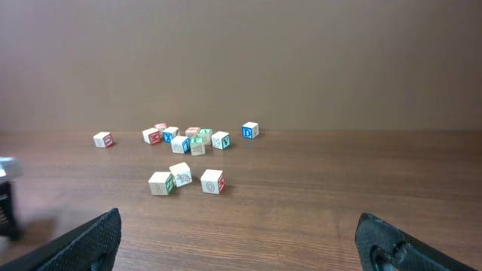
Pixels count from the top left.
Tell me which of the green-and-white cube seen at (198, 150) and the lettered cube seen at (161, 181) is more distant from the lens. green-and-white cube
Measure the width of the lettered cube seen at (161, 181) from the image. Give it in cm. Number only. 3.8
